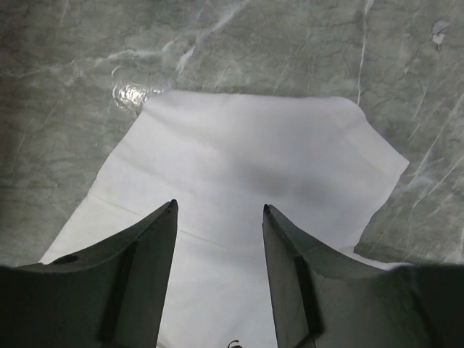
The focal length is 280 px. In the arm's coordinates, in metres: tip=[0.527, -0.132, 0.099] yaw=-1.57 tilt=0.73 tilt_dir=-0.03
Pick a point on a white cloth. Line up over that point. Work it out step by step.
White cloth: pixel (222, 154)
Where the gripper would land: (221, 182)
Gap right in the picture ≈ 0.001 m
Gap up in the picture ≈ 0.023 m
Picture right, in the arm's axes = (cos(yaw), sin(yaw)) = (cos(-1.57), sin(-1.57)) = (0.001, -1.000)
Picture up, in the arm's axes = (-sin(yaw), cos(yaw)) = (1.000, 0.001)
Move = gap right × picture right + gap up × picture up = 0.001 × (0.001, -1.000) + 0.023 × (1.000, 0.001) = (0.023, -0.001) m
Goal = tip + move = (0.527, -0.132) + (0.023, -0.001) = (0.550, -0.133) m
Distance to move = √(0.023² + (-0.001)²) = 0.023 m
Lined up before moving (within 0.02 m)? 0.023 ≥ 0.02, so no
